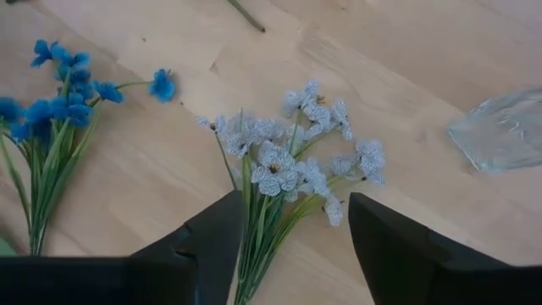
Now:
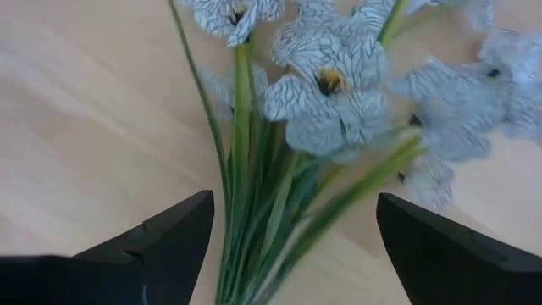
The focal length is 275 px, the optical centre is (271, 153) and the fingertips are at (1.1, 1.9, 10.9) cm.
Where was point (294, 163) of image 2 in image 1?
[265, 201]
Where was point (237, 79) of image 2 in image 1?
[243, 168]
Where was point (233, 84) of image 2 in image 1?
[242, 170]
